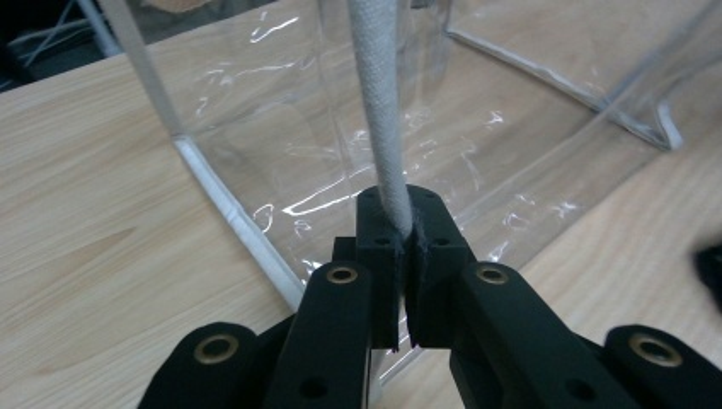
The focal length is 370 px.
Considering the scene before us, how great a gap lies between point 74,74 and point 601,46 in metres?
0.442

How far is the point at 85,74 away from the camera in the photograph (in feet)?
0.987

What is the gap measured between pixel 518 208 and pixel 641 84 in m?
0.169

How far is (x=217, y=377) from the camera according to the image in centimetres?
5.1

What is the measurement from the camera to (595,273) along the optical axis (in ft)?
0.597

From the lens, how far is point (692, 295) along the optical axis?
0.173 meters

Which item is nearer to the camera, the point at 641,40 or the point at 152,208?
the point at 152,208

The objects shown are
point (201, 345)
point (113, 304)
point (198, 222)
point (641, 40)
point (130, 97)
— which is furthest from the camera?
point (641, 40)

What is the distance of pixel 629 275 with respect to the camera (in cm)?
18.1

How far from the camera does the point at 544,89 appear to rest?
0.275 metres

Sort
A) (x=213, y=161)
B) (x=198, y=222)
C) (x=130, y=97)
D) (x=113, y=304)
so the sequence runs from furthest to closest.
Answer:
(x=130, y=97) → (x=213, y=161) → (x=198, y=222) → (x=113, y=304)

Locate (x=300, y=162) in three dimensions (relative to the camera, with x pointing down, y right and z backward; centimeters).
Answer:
(-2.6, -3.7, -23.3)

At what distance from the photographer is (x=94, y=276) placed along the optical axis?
0.187m

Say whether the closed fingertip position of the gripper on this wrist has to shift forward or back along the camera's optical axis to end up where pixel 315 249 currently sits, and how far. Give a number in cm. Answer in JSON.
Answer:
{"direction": "forward", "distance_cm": 8.1}

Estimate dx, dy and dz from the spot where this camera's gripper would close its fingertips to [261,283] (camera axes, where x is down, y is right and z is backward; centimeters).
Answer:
(3.3, -5.9, -7.0)

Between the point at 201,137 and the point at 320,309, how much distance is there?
220mm

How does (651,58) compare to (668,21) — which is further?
(668,21)

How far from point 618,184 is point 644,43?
18.3cm

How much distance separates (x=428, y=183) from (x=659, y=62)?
237 mm

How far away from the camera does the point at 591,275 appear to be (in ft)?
0.594

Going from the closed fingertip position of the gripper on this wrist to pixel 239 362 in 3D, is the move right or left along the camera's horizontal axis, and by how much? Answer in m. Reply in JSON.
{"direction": "left", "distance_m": 0.028}

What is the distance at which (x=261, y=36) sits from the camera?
12.56 inches

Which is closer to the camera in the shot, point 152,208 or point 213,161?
point 152,208

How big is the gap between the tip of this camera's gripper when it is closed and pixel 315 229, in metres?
0.096

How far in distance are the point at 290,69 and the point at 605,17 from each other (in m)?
0.298

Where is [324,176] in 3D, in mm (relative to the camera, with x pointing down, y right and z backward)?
(-17, -21, -226)

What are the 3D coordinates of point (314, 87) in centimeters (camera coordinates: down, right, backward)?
(-9.0, -3.5, -28.5)
